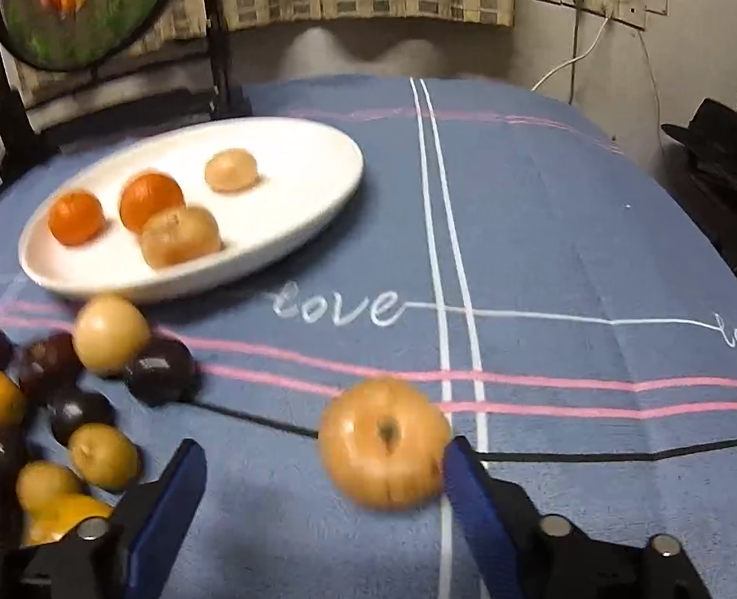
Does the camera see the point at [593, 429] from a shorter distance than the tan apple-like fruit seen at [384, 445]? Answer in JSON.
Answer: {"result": false}
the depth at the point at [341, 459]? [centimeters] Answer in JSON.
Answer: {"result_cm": 11.6}
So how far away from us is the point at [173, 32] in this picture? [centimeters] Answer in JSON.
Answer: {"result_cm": 75.8}
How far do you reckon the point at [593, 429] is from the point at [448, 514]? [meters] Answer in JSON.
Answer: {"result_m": 0.068}
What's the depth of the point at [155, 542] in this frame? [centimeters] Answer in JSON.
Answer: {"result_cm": 6.5}
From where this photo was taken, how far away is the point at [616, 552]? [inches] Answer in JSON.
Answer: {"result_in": 2.5}
